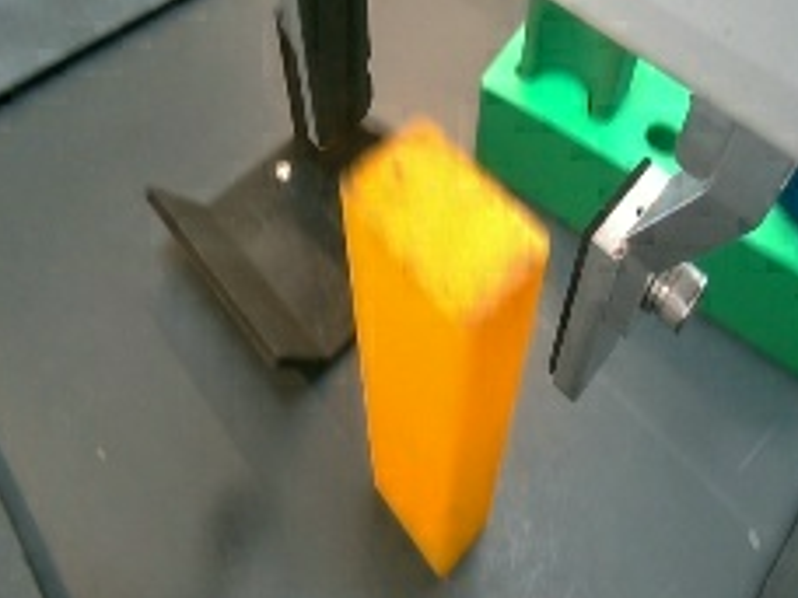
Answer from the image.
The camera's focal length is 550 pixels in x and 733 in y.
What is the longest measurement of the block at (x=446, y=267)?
14.2 centimetres

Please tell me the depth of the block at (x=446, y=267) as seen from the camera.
13.4 centimetres

